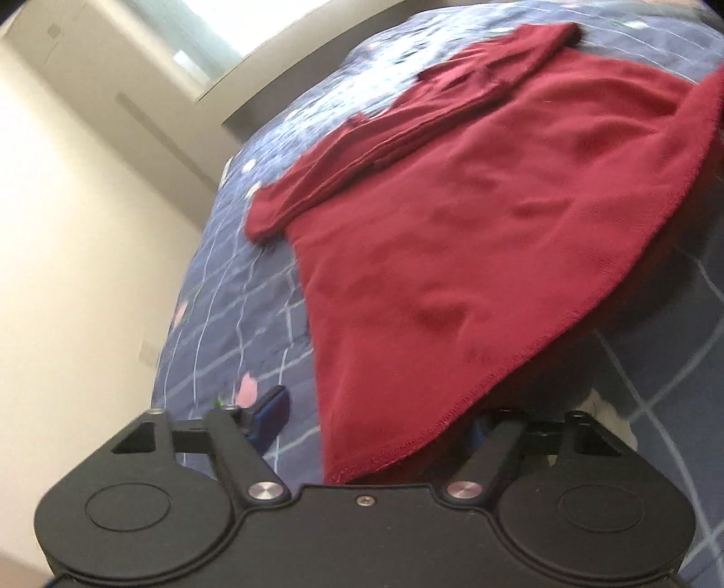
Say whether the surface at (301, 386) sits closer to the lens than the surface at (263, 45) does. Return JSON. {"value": true}
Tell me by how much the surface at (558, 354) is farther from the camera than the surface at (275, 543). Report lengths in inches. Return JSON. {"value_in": 3.1}
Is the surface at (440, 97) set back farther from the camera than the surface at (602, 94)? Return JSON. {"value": true}
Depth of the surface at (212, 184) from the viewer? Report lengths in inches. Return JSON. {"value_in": 63.7}
